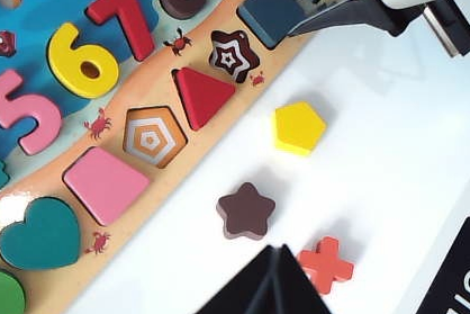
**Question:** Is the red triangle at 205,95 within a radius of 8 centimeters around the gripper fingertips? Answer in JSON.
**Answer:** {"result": false}

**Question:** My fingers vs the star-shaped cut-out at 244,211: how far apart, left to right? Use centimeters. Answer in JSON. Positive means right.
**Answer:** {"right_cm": -3.3}

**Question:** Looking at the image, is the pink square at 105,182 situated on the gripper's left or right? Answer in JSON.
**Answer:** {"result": "left"}

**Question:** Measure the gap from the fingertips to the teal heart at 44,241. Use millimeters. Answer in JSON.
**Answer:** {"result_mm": 164}

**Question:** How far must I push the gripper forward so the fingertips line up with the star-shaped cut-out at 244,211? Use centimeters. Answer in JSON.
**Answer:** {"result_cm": 13.9}

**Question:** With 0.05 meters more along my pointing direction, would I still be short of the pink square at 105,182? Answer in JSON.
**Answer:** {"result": true}

